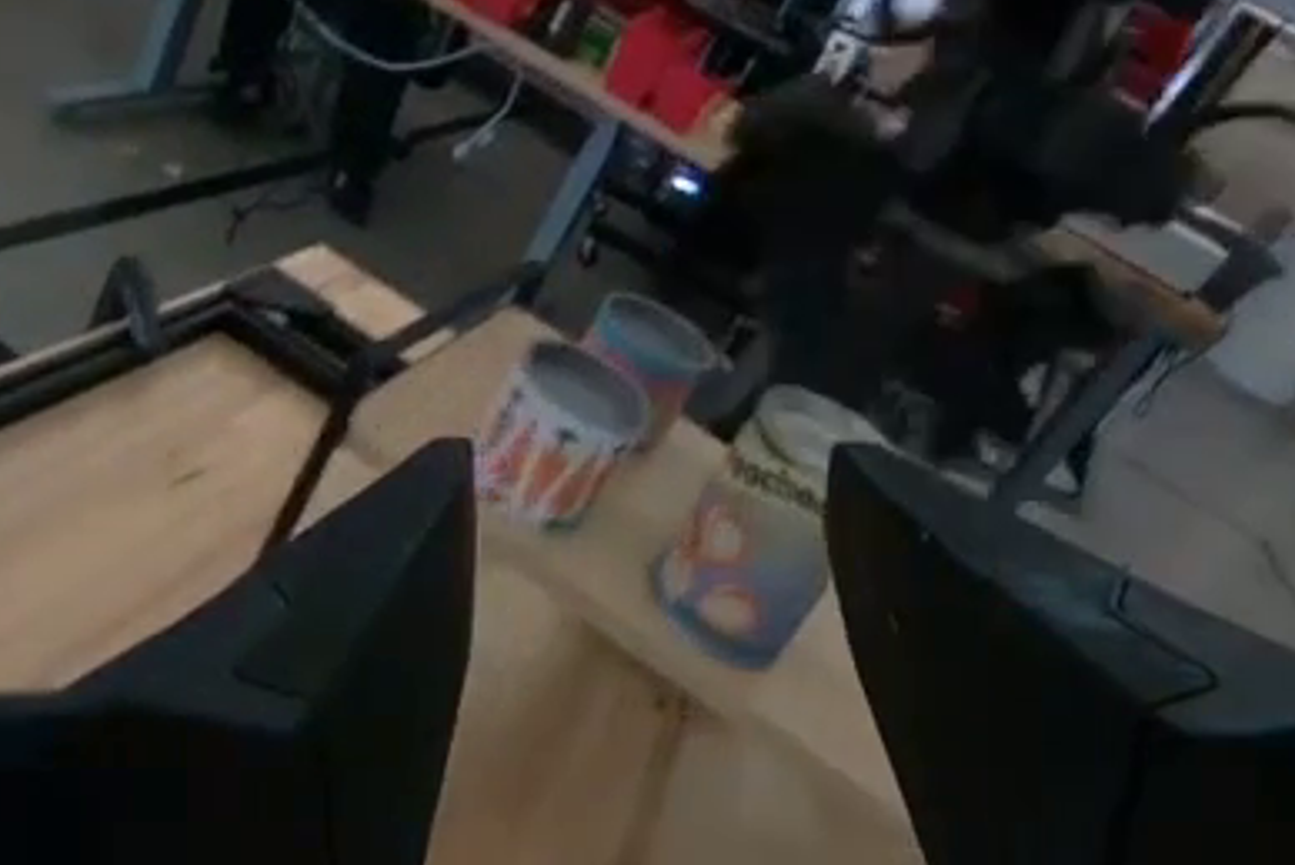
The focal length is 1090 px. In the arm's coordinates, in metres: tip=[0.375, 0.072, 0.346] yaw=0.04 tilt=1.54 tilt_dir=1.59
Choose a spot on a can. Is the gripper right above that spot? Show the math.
Can: at (742, 569)
Where the gripper would land: below the picture
Error right in the picture ≈ 0.139 m
Error up in the picture ≈ 0.256 m
Picture right, in the arm's axes = (cos(yaw), sin(yaw)) = (cos(0.04), sin(0.04)) = (0.999, 0.040)
Picture up, in the arm's axes = (-sin(yaw), cos(yaw)) = (-0.040, 0.999)
Move = error right × picture right + error up × picture up = 0.139 × (0.999, 0.040) + 0.256 × (-0.040, 0.999) = (0.129, 0.261) m
Target = tip + move = (0.375, 0.072) + (0.129, 0.261) = (0.504, 0.333) m
Length of the move = √(0.129² + 0.261²) = 0.291 m
Lined up (within 0.02 m)? 0.291 ≥ 0.02, so no
